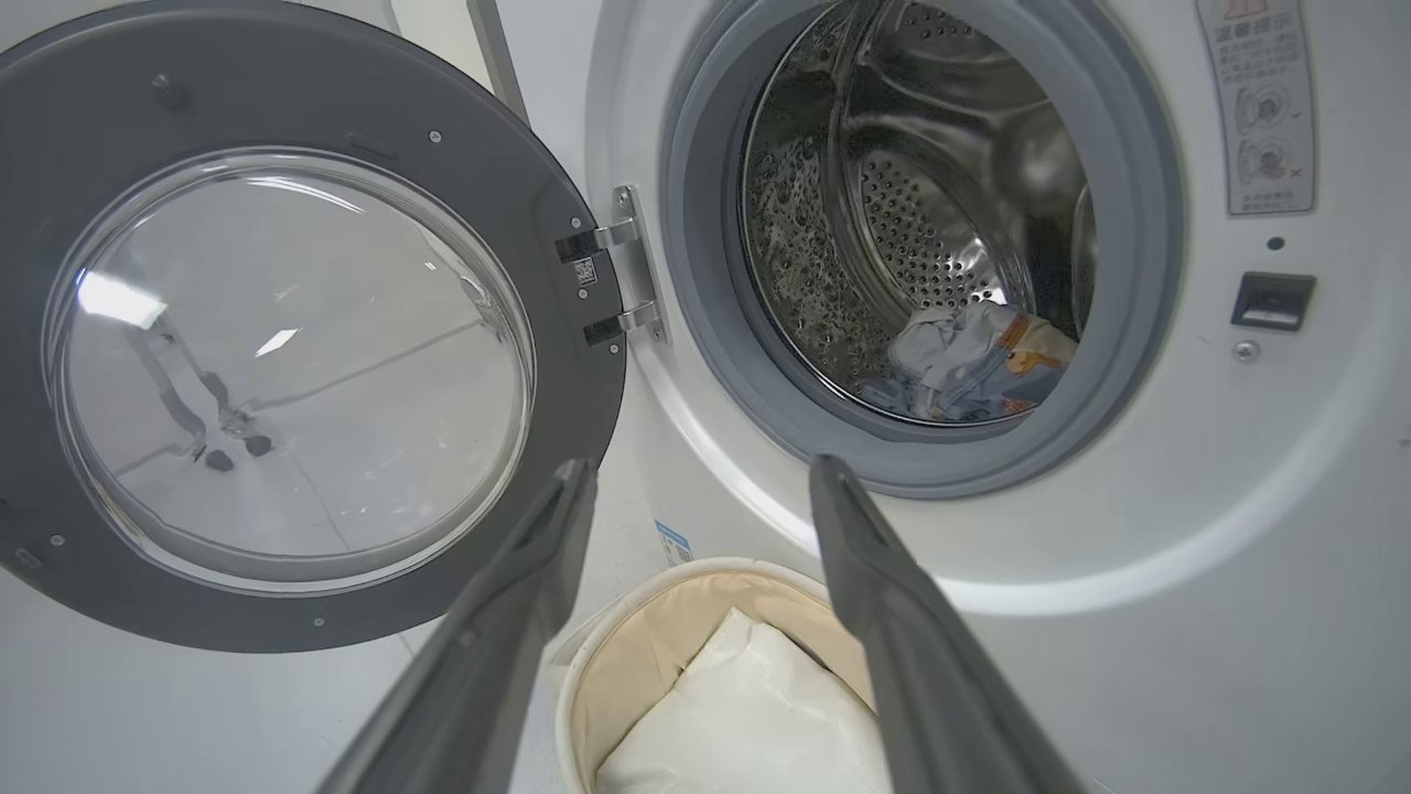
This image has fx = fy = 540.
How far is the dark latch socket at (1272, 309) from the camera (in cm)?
19.6
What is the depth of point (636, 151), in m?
0.39
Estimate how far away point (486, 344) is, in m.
0.39
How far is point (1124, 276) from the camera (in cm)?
21.5
